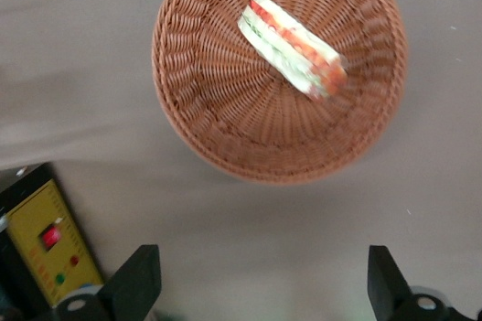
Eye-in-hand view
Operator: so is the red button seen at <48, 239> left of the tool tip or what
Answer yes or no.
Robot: yes
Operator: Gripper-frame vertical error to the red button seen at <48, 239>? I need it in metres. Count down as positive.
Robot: +0.127
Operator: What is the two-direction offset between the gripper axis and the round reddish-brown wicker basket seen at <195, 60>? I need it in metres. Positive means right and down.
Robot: [-0.110, -0.100]
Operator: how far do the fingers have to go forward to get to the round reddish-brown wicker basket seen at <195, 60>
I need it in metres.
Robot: 0.304
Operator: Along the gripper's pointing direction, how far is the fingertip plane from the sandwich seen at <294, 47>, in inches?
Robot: 8.3
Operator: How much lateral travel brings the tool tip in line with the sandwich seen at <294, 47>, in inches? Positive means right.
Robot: +0.6
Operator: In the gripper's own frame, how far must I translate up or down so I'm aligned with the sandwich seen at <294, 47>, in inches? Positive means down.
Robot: -4.3
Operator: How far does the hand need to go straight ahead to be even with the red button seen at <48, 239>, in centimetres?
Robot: 27.8
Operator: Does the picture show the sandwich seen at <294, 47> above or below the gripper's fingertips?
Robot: above
